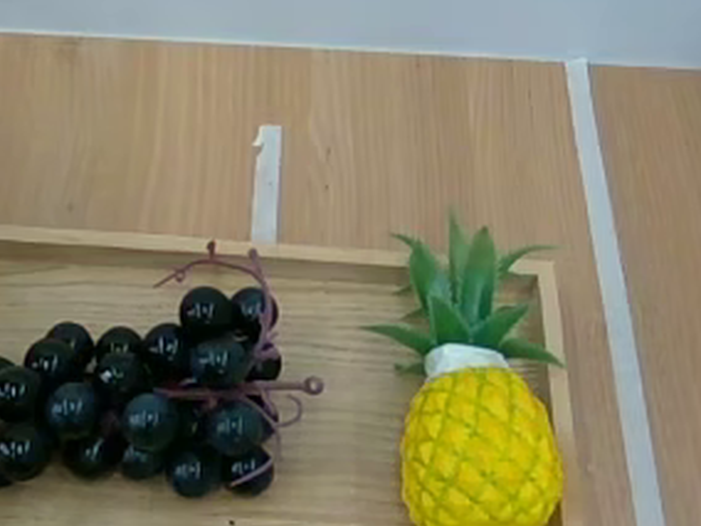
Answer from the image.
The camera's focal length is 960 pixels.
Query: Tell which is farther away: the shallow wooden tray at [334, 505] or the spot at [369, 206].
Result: the spot at [369, 206]
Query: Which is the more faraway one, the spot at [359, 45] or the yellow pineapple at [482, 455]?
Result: the spot at [359, 45]
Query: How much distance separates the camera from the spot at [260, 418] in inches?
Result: approx. 14.1 inches
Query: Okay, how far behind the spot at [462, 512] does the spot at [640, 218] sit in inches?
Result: approx. 6.1 inches
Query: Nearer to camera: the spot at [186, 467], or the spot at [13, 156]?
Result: the spot at [186, 467]
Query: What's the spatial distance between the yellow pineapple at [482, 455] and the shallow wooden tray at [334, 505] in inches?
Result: approx. 2.9 inches
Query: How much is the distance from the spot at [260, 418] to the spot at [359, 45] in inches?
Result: approx. 9.9 inches
